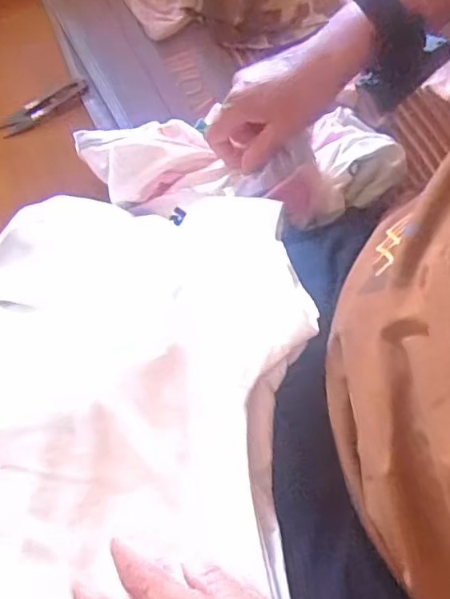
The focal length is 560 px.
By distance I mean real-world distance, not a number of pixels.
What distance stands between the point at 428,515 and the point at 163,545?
6.44 inches

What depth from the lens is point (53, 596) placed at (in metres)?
0.356

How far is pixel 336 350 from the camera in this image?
33.6 cm

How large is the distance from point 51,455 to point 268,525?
14.9cm

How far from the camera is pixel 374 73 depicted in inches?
16.69

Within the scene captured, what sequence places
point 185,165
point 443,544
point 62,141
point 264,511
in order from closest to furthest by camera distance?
point 443,544, point 264,511, point 185,165, point 62,141

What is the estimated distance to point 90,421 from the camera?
1.237 feet

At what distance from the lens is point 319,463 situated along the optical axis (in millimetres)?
496

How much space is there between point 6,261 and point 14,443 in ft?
0.560

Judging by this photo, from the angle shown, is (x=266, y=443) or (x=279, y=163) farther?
(x=279, y=163)

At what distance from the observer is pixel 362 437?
317 millimetres

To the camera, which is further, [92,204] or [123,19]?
[123,19]

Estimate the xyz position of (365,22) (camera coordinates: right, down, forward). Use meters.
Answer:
(0.097, -0.192, 0.383)

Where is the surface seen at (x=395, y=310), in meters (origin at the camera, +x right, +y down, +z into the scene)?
(0.091, 0.006, 0.304)

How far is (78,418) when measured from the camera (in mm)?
377

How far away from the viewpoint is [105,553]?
360 millimetres

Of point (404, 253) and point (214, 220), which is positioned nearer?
point (404, 253)

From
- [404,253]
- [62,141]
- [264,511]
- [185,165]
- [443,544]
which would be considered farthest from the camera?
[62,141]

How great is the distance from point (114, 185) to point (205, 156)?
0.084m

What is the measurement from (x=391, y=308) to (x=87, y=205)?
0.292 m

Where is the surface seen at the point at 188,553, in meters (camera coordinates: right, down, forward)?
(-0.022, 0.155, 0.347)

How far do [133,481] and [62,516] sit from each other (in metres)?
0.052

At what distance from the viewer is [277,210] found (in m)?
0.444
